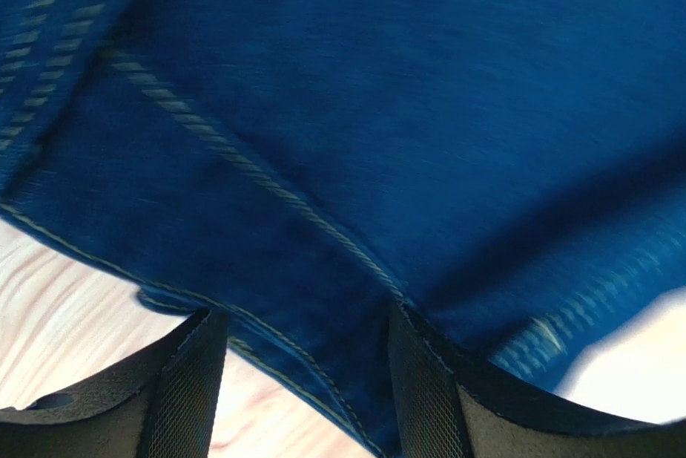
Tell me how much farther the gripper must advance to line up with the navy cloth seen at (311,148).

Approx. 0.032 m

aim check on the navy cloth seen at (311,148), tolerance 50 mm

Yes

